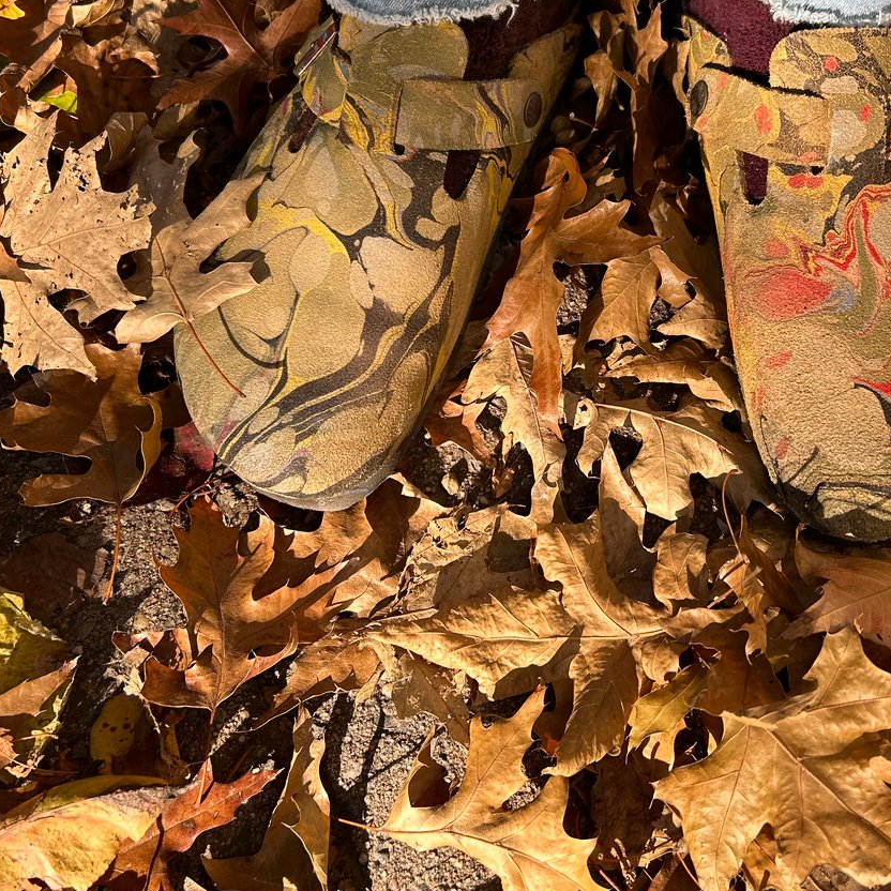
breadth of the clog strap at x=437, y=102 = 1.0 inches.
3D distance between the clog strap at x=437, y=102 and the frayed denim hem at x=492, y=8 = 1.5 inches.
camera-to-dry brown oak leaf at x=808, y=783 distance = 17.6 inches.
